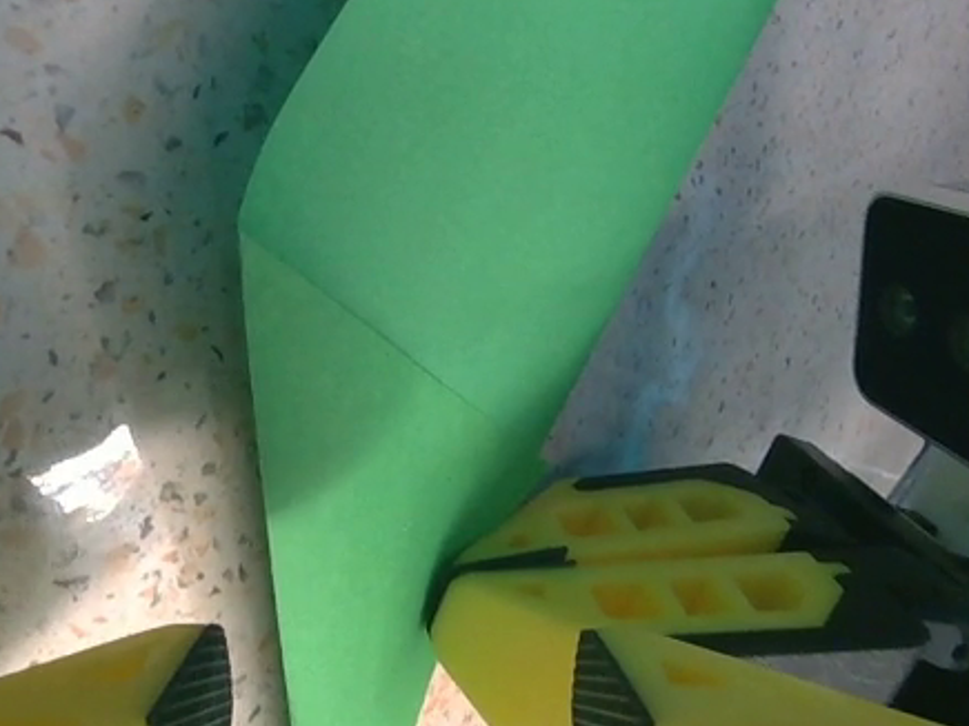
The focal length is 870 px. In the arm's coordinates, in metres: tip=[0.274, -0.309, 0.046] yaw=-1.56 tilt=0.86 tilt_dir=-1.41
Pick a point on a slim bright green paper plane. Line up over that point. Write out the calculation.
Slim bright green paper plane: pixel (485, 140)
Going straight down, the gripper lands at: (208, 551)
Offset right in the image ≈ 0.043 m
Offset up in the image ≈ 0.051 m
Image right, in the arm's axes = (cos(yaw), sin(yaw)) = (cos(-1.56), sin(-1.56)) = (0.011, -1.000)
Image up, in the arm's axes = (-sin(yaw), cos(yaw)) = (1.000, 0.011)
Move = offset right · image right + offset up · image up = 0.043 · (0.011, -1.000) + 0.051 · (1.000, 0.011) = (0.051, -0.042) m
Target = tip + move = (0.274, -0.309) + (0.051, -0.042) = (0.325, -0.351) m
Distance to move = √(0.051² + (-0.042)²) = 0.066 m
Lined up to begin with (within 0.02 m)? 0.066 ≥ 0.02, so no
